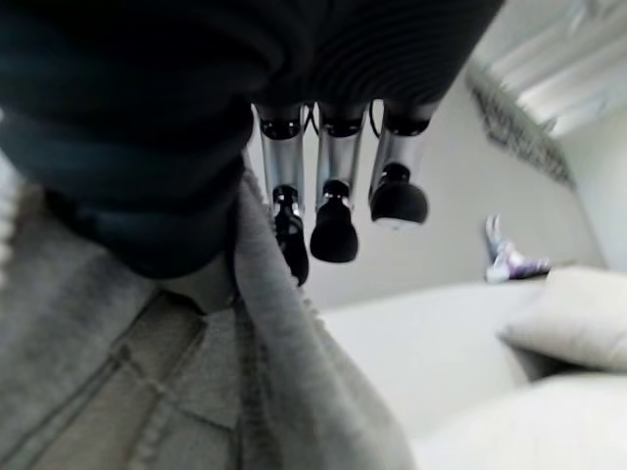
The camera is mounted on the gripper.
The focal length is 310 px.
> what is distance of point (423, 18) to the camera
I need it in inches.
2.4
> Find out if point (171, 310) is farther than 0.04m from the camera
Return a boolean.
true
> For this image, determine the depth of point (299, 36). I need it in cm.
5.7
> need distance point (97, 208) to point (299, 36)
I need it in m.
0.055
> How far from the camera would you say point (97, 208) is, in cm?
6.9
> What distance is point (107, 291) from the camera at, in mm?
75
